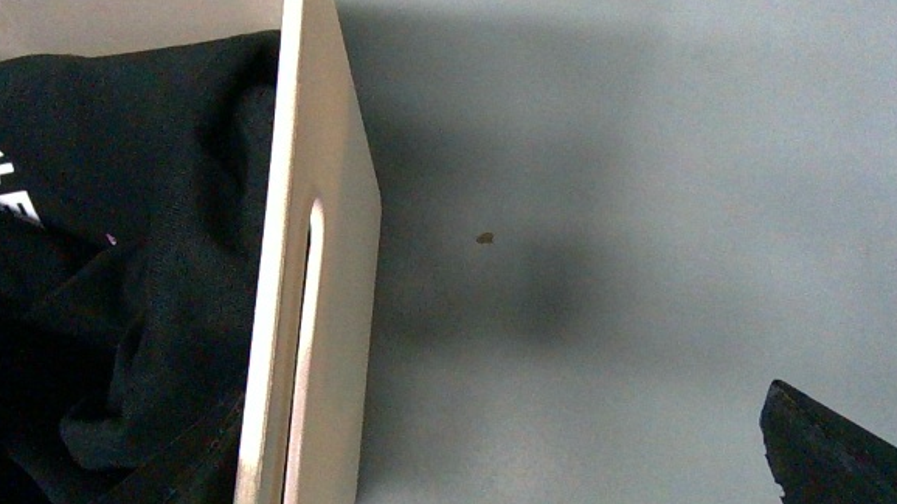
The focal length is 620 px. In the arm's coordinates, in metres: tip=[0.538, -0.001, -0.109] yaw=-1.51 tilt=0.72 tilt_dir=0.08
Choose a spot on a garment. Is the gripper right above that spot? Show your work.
Garment: at (106, 179)
Spot straight below the gripper: (463, 393)
Error right in the image ≈ -0.141 m
Error up in the image ≈ 0.081 m
Image right, in the arm's axes = (cos(yaw), sin(yaw)) = (cos(-1.51), sin(-1.51)) = (0.061, -0.998)
Image up, in the arm's axes = (-sin(yaw), cos(yaw)) = (0.998, 0.061)
Move = error right · image right + error up · image up = -0.141 · (0.061, -0.998) + 0.081 · (0.998, 0.061) = (0.072, 0.146) m
New position = tip + move = (0.538, -0.001) + (0.072, 0.146) = (0.610, 0.145) m
Distance to move = √(0.072² + 0.146²) = 0.163 m
Lined up (within 0.02 m)? 0.163 ≥ 0.02, so no
